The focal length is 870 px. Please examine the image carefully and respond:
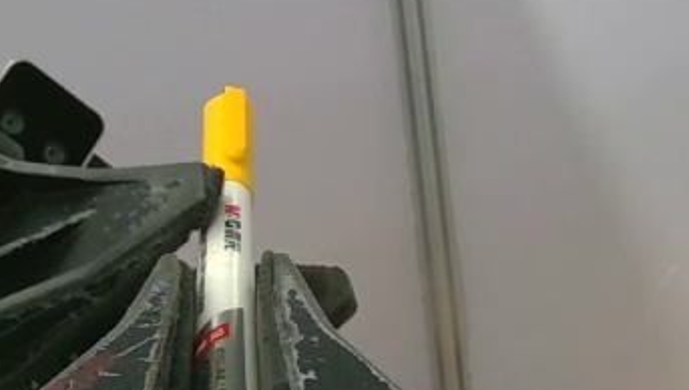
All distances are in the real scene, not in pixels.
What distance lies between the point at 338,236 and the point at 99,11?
343 mm

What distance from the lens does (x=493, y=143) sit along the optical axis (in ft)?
3.061

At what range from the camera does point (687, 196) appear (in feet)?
2.581

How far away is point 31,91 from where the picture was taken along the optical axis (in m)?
0.287

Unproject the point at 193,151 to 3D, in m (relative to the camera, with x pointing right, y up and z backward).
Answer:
(-0.141, 0.040, -0.796)

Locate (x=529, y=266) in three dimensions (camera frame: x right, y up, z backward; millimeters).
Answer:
(188, -73, -930)

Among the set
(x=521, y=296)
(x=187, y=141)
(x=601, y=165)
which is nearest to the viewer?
(x=187, y=141)

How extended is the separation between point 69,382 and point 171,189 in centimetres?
7.8

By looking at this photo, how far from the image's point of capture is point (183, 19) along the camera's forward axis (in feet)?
2.580

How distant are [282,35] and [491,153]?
0.257 metres

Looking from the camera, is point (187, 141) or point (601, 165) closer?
point (187, 141)

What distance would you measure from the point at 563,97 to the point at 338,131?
0.739ft

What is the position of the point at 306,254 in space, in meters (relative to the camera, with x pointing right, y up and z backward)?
(-0.041, -0.059, -0.889)

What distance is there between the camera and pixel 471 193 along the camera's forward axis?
3.180 ft

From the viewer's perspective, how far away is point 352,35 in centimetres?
92.0

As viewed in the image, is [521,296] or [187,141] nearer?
[187,141]

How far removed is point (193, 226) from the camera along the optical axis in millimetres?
160

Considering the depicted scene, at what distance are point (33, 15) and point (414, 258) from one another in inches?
19.65

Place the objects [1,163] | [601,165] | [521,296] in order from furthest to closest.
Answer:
1. [521,296]
2. [601,165]
3. [1,163]

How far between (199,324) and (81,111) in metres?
0.193

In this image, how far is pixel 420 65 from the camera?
3.151 ft

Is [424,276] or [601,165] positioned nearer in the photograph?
[601,165]

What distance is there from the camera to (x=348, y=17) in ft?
3.007
